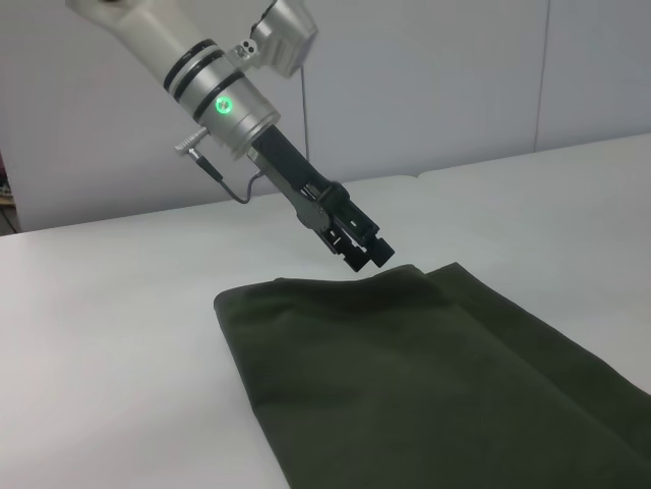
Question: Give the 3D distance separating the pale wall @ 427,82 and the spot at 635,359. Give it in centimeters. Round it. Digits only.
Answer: 54

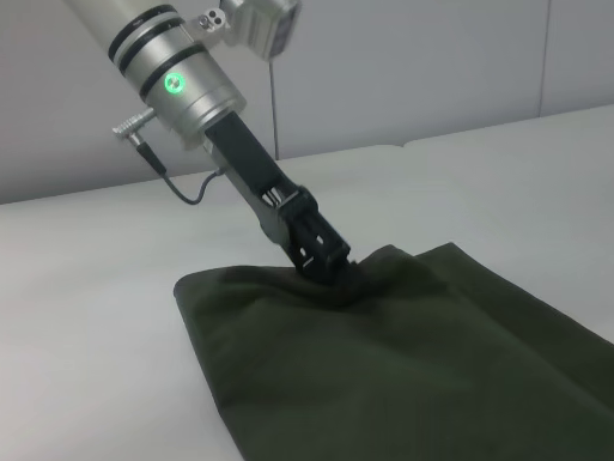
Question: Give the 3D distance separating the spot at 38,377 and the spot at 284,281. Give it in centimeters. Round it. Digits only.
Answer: 19

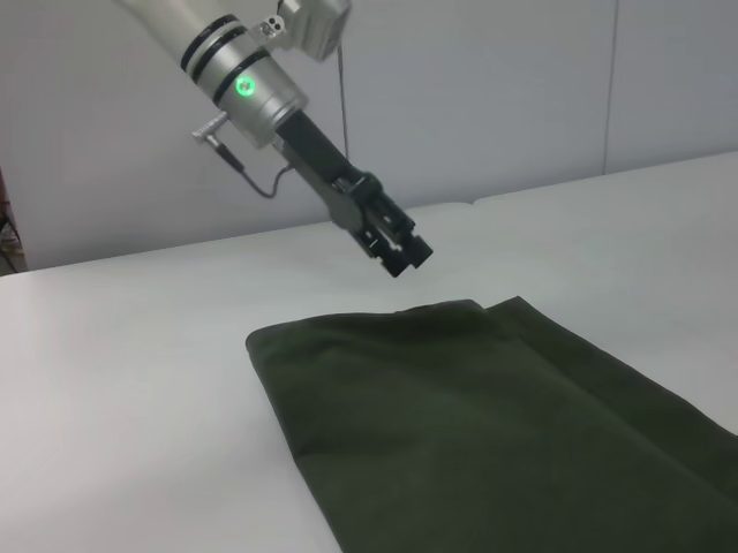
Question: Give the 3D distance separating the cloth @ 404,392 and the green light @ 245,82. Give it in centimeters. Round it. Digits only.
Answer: 25

